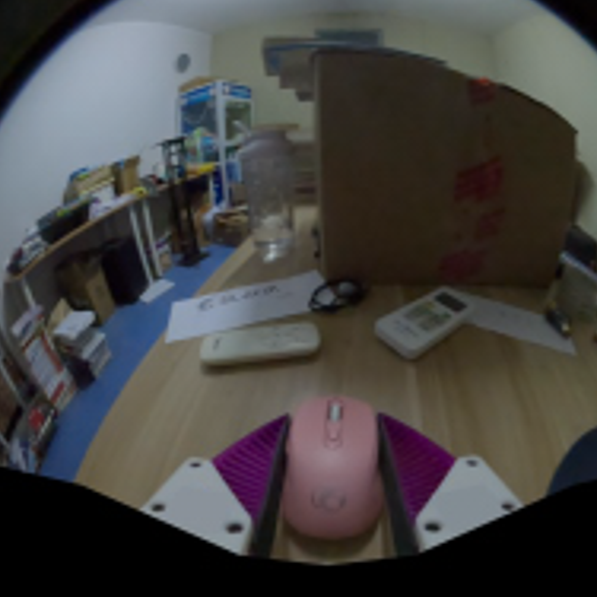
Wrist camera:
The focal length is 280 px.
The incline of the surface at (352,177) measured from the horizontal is 90 degrees.
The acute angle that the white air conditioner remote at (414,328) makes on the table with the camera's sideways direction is 28 degrees.
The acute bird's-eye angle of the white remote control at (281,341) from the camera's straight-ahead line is 87 degrees.
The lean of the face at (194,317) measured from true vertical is 89 degrees.
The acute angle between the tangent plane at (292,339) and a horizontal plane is 2 degrees.
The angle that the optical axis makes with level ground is 32 degrees.
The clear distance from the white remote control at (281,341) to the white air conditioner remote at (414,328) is 5.6 centimetres.
